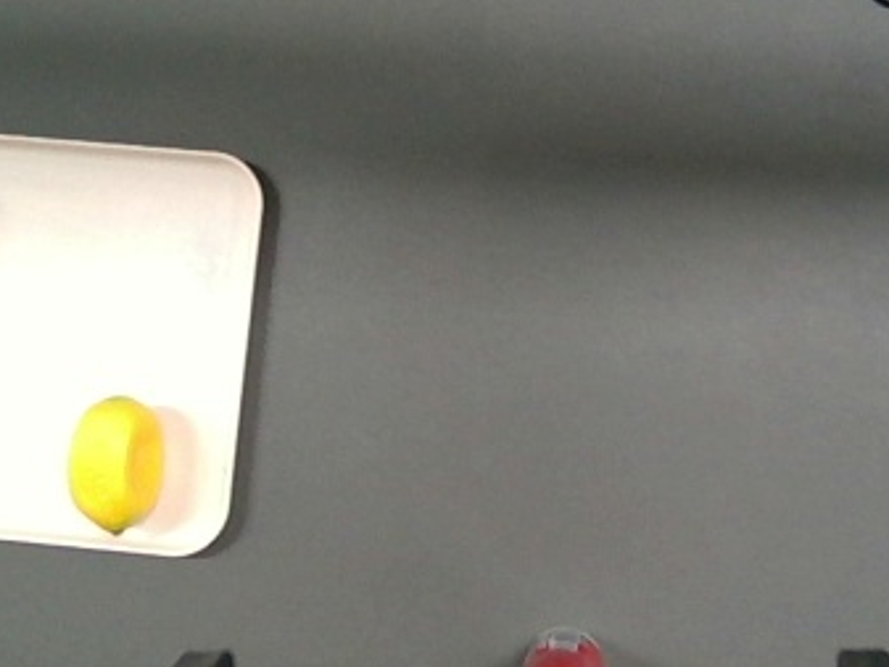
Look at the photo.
Give me the longest visible dimension of the yellow lemon. -> roughly 8.2 centimeters
How far from the camera would you say the tray is? -> roughly 68.3 centimeters
Say the depth of the yellow lemon. -> roughly 62.6 centimeters
